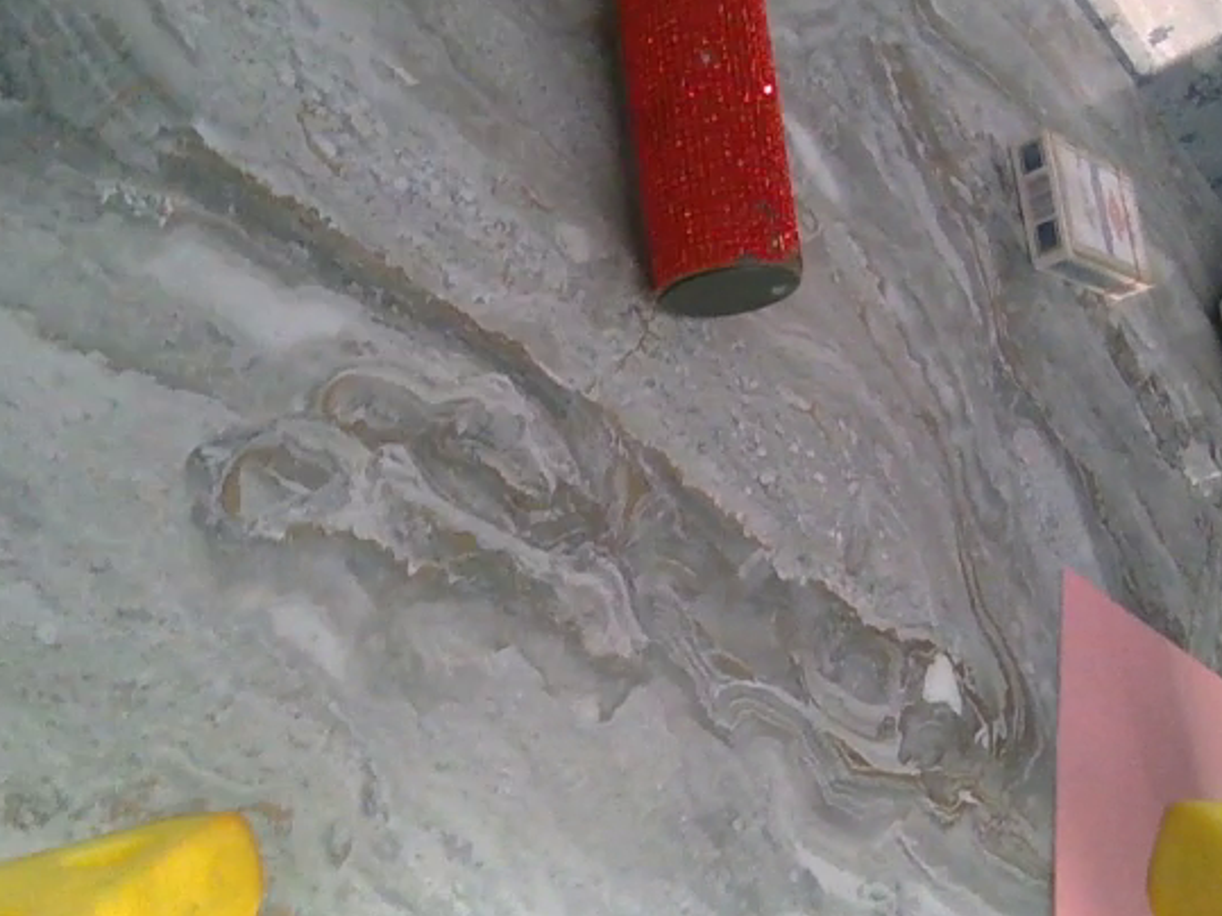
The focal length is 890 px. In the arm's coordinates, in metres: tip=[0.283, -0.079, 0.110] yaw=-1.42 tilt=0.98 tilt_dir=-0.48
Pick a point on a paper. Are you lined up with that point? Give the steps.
Paper: pixel (1152, 726)
Going straight down, the gripper lands at: (353, 828)
Offset right in the image ≈ 0.348 m
Offset up in the image ≈ 0.033 m
Image right, in the arm's axes = (cos(yaw), sin(yaw)) = (cos(-1.42), sin(-1.42)) = (0.150, -0.989)
Image up, in the arm's axes = (-sin(yaw), cos(yaw)) = (0.989, 0.150)
Move = offset right × image right + offset up × image up = 0.348 × (0.150, -0.989) + 0.033 × (0.989, 0.150) = (0.085, -0.339) m
Goal = tip + move = (0.283, -0.079) + (0.085, -0.339) = (0.368, -0.418) m
Distance to move = √(0.085² + (-0.339)²) = 0.349 m
Lined up (within 0.02 m)? 0.349 ≥ 0.02, so no
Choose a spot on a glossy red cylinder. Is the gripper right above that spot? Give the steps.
Glossy red cylinder: pixel (708, 137)
Going straight down, the gripper lands at: (353, 828)
Offset right in the image ≈ 0.056 m
Offset up in the image ≈ 0.159 m
Image right, in the arm's axes = (cos(yaw), sin(yaw)) = (cos(-1.42), sin(-1.42)) = (0.150, -0.989)
Image up, in the arm's axes = (-sin(yaw), cos(yaw)) = (0.989, 0.150)
Move = offset right × image right + offset up × image up = 0.056 × (0.150, -0.989) + 0.159 × (0.989, 0.150) = (0.166, -0.032) m
Goal = tip + move = (0.283, -0.079) + (0.166, -0.032) = (0.449, -0.111) m
Distance to move = √(0.166² + (-0.032)²) = 0.169 m
Lined up (within 0.02 m)? 0.169 ≥ 0.02, so no
